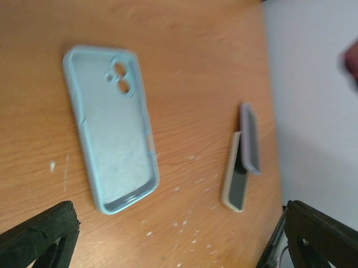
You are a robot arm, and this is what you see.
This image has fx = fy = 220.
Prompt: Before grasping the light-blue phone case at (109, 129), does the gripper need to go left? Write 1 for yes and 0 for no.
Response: 1

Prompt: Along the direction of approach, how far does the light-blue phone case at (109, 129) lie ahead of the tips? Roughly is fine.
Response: About 12 centimeters, forward only.

